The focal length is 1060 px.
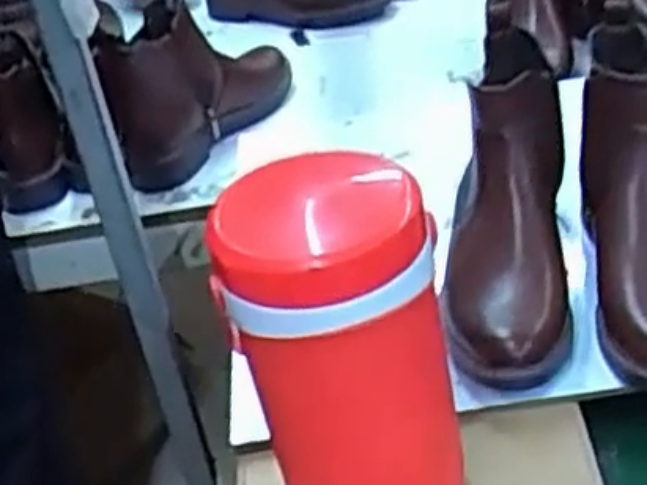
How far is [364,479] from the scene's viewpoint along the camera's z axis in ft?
2.116

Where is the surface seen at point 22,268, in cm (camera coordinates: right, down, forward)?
(-33.4, 3.0, 118.9)

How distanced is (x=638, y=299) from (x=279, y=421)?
0.263 m

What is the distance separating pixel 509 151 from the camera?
31.51 inches

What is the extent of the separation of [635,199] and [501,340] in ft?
0.459

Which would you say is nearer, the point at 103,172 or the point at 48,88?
the point at 103,172

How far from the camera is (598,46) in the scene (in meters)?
0.904

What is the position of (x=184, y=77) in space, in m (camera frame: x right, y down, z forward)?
(-0.154, -0.182, 1.211)

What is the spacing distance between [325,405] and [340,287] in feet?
0.353

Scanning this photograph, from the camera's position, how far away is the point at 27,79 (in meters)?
1.196

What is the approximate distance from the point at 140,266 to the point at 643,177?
0.494 m

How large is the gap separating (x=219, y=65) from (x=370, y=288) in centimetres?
75.7

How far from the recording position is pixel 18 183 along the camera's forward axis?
1.183m

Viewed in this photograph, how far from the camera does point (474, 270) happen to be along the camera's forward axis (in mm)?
760

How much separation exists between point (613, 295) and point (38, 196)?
726 mm

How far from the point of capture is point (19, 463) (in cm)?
113.8

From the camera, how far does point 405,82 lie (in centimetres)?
140.8

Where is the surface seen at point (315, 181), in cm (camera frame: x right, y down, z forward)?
(-0.4, -3.4, 61.7)

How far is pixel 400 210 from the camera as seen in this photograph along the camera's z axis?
580 millimetres
